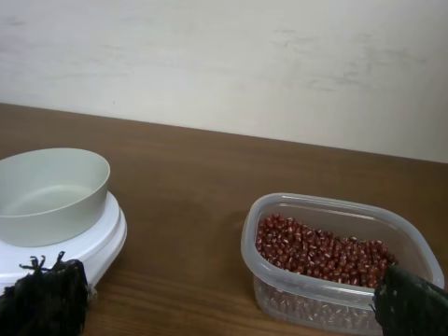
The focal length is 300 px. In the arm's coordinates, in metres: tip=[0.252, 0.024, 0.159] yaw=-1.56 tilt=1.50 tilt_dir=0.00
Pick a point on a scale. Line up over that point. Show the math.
Scale: pixel (91, 246)
Where the gripper would land: below the picture
Gap right in the picture ≈ -0.126 m
Gap up in the picture ≈ 0.142 m
Picture right, in the arm's axes = (cos(yaw), sin(yaw)) = (cos(-1.56), sin(-1.56)) = (0.011, -1.000)
Picture up, in the arm's axes = (-sin(yaw), cos(yaw)) = (1.000, 0.011)
Move = gap right * picture right + gap up * picture up = -0.126 * (0.011, -1.000) + 0.142 * (1.000, 0.011) = (0.141, 0.128) m
Target = tip + move = (0.252, 0.024) + (0.141, 0.128) = (0.393, 0.152) m
Length of the move = sqrt(0.141^2 + 0.128^2) = 0.190 m
Lined up before the move (within 0.02 m)? 0.190 >= 0.02, so no
